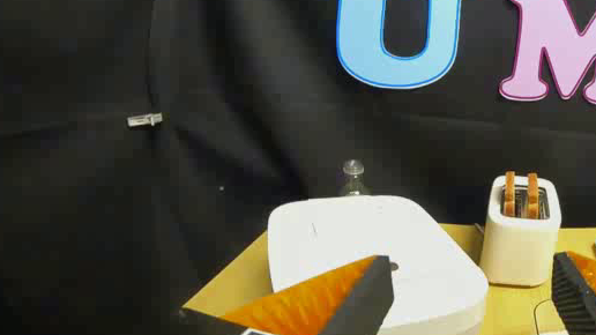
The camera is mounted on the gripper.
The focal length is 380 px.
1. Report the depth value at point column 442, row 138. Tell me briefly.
Estimated at 30.7 inches.
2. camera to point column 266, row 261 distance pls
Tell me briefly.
The camera is 28.7 inches from point column 266, row 261.
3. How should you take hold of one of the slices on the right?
Pinch its top edge gently, lift straight up.
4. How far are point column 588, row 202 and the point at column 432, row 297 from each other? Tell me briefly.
roughly 24.6 inches
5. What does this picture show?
It shows a wooden tabletop with a white toaster and a large white rounded object in front of a black cloth with colourful letters.
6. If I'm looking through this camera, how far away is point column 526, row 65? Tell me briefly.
The camera is 25.2 inches from point column 526, row 65.
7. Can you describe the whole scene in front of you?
A white rounded object with a flat top sits on a light wooden surface, with a white toaster holding two brown slices to its right. Behind them hangs a black cloth with a large blue letter and a pink letter on it. Parts of my orange and black gripper show along the bottom and right edges.
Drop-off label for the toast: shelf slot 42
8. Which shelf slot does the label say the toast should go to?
The toast should go to shelf slot 42.
